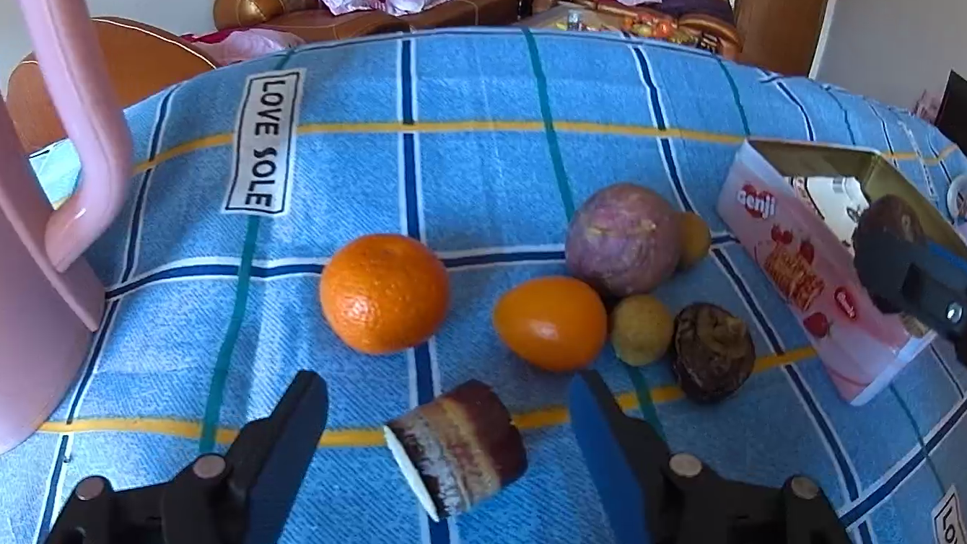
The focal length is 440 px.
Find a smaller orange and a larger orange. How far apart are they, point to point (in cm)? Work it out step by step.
Smaller orange: pixel (553, 319), depth ≈ 14.3 cm
Larger orange: pixel (384, 290), depth ≈ 14.3 cm
Difference in the image plane ≈ 5.6 cm
Depth difference = 14.3 - 14.3 = 0.0 cm
Distance = √(difference in the image plane² + depth difference²) = √(5.6² + 0.0²) = 5.6 cm
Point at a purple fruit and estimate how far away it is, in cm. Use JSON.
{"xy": [625, 231], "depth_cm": 15.0}
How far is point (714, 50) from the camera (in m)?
2.366
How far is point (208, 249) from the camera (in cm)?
18.6
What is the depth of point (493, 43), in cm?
25.0
